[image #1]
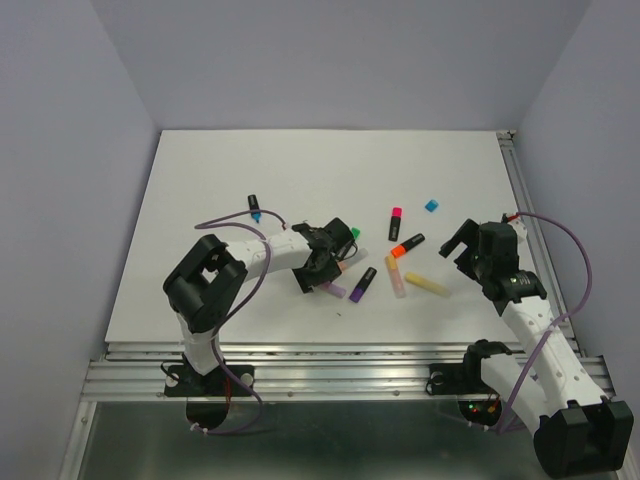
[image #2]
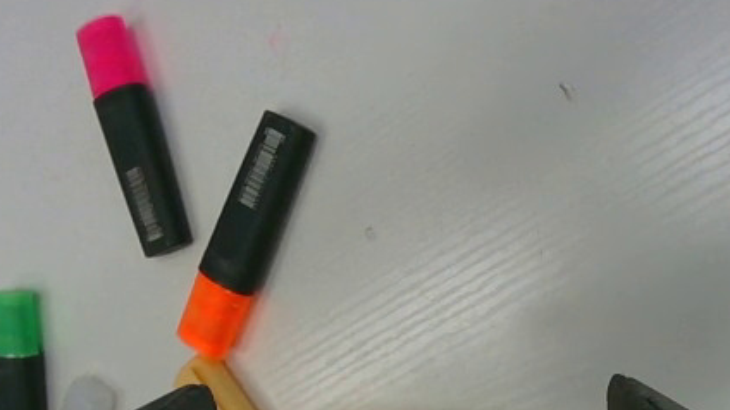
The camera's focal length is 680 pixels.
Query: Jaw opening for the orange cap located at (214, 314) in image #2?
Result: Around 26 millimetres across.
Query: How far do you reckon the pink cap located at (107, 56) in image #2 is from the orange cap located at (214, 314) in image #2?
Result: It comes to 123 millimetres.
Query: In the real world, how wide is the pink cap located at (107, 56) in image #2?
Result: Approximately 25 millimetres.
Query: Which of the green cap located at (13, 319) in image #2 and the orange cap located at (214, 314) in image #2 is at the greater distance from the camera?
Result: The green cap is further.
